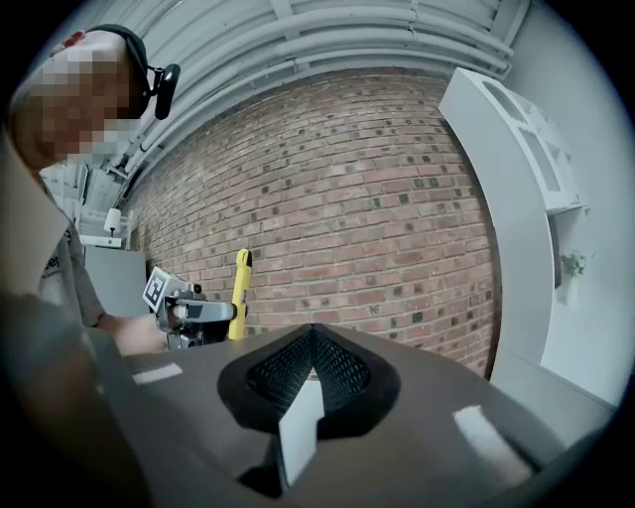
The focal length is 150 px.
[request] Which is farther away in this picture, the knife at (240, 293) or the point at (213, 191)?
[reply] point at (213, 191)
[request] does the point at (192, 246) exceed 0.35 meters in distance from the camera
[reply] Yes
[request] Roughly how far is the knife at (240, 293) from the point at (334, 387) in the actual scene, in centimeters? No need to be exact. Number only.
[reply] 19
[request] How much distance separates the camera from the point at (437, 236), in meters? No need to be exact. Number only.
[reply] 0.50
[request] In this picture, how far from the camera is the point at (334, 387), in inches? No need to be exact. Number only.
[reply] 3
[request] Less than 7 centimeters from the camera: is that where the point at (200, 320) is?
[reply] No
